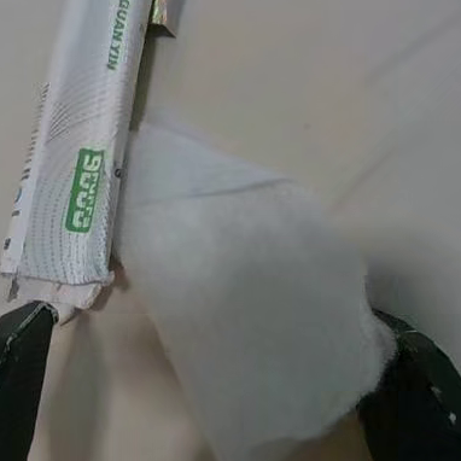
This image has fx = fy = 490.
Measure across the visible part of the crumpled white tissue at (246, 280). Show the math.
True size ≈ 4.5 cm
Endpoints: (154, 326), (340, 234)
Size in pixels = √((340 - 154)² + (326 - 234)²) = 208 px
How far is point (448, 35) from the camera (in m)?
0.12
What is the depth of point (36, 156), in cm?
12.5
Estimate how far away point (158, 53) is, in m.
0.16
